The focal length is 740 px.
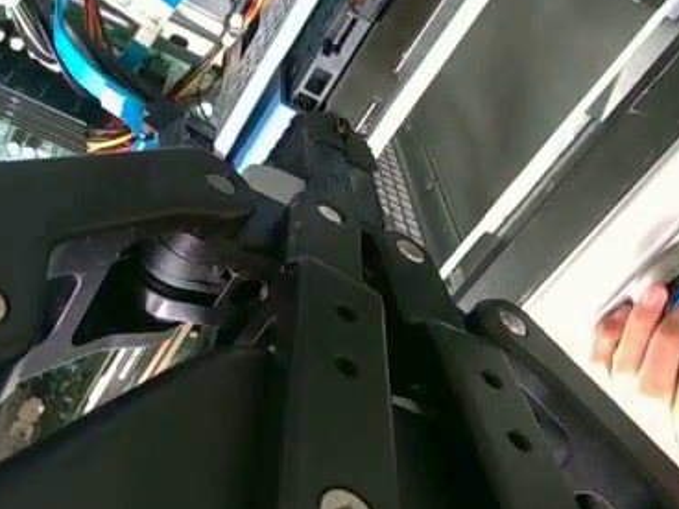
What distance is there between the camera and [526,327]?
123 millimetres

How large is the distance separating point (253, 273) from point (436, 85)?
26.3 cm

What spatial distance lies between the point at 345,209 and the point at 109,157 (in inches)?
1.91

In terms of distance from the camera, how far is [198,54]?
1.134 feet

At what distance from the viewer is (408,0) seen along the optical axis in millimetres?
196

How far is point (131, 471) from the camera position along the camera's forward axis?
0.066 meters

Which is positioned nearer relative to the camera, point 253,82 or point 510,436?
point 510,436

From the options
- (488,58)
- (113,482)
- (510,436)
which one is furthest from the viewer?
(488,58)

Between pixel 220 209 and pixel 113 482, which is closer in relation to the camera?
pixel 113 482

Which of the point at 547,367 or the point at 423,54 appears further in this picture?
the point at 423,54

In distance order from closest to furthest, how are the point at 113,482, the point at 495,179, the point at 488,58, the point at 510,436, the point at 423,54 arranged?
1. the point at 113,482
2. the point at 510,436
3. the point at 423,54
4. the point at 495,179
5. the point at 488,58

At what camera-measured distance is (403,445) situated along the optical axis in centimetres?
8.8

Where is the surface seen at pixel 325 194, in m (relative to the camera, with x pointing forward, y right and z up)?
(0.136, -0.003, 0.011)

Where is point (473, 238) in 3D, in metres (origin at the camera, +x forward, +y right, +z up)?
(0.226, 0.040, 0.005)

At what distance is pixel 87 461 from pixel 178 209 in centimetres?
4.5

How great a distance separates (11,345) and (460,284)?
0.589 feet

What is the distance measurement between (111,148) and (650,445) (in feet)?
0.784

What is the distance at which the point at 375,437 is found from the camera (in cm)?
7.6

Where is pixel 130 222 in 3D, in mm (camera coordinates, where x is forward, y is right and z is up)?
(94, -27, 4)

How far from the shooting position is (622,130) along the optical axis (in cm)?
20.1

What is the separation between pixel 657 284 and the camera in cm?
44.6

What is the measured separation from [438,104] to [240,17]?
11.3 cm

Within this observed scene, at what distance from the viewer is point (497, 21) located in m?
0.321
